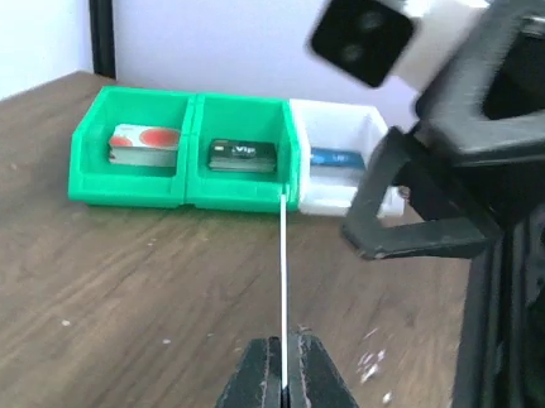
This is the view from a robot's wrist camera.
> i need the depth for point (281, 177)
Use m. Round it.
Maybe 0.60 meters.
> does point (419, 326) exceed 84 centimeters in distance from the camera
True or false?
False
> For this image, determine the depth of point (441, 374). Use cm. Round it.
The camera is 41 centimeters from point (441, 374).
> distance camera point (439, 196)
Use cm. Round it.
That's 21 centimeters.
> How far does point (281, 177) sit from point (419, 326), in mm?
It's about 237 millimeters.
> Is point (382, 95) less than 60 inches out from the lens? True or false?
True
